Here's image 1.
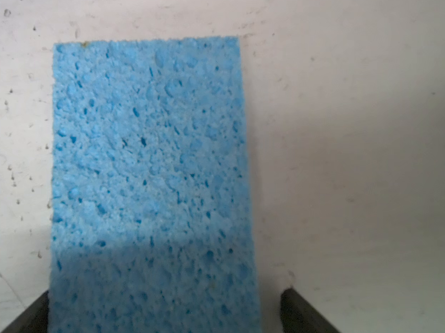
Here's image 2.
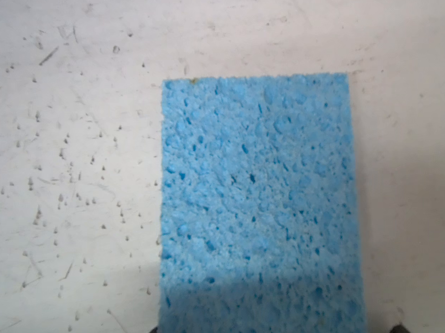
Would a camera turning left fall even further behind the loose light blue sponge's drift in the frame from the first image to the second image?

yes

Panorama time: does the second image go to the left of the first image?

yes

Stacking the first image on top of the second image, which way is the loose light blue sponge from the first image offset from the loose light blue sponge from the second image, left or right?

left

